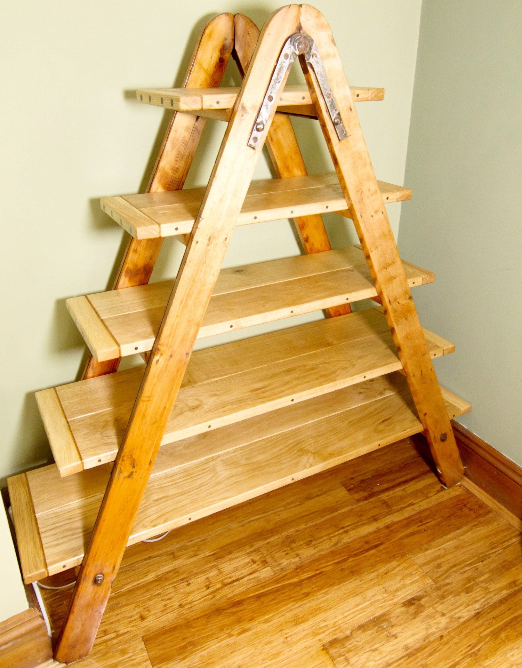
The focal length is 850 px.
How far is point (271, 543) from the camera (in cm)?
234.3
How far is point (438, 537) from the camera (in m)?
2.368
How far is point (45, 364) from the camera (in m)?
2.267
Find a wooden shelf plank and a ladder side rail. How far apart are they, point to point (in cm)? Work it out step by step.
Wooden shelf plank: pixel (230, 466), depth ≈ 223.3 cm
Ladder side rail: pixel (172, 346), depth ≈ 189.9 cm
Difference across the image ≈ 33.9 cm
Depth difference = 223.3 − 189.9 = 33.4 cm
Total distance = √(difference across the image² + depth difference²) = √(33.9² + 33.4²) = 47.6 cm
